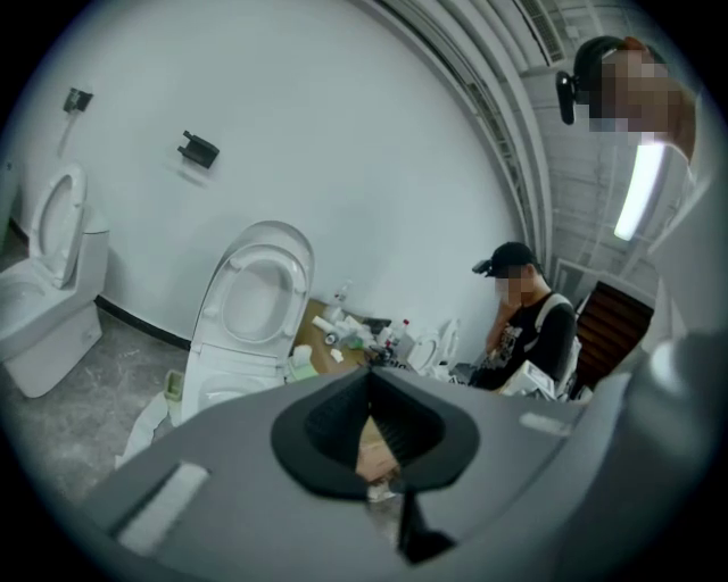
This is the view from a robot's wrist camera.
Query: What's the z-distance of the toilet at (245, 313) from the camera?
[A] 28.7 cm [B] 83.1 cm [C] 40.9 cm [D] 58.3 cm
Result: D
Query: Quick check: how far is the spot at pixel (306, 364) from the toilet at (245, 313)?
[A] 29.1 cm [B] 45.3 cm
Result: B
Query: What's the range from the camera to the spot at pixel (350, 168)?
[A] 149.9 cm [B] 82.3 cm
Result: B
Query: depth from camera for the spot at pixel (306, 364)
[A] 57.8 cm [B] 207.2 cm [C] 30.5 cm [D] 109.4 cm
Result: C
